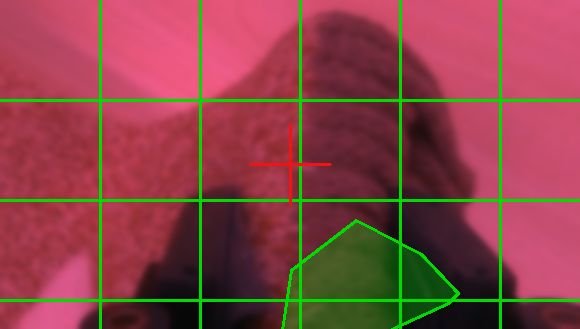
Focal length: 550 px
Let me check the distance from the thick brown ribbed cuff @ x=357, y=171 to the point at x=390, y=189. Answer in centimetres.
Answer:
about 0.8 cm
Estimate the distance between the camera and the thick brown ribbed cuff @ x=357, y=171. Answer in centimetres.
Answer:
about 9.8 cm
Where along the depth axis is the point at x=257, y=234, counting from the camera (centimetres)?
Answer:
about 9.1 cm
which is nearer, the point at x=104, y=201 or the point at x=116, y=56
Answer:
the point at x=104, y=201
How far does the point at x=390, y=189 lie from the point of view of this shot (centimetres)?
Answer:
about 10.1 cm
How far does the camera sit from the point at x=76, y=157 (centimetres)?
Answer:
about 18.6 cm
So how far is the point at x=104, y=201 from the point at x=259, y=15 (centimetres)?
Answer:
about 9.1 cm
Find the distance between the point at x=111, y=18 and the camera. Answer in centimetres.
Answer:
about 22.1 cm
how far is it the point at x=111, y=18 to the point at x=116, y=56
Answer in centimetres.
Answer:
about 1.9 cm
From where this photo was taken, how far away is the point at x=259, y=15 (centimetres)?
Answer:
about 21.0 cm
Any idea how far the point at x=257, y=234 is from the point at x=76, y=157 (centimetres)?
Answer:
about 11.8 cm
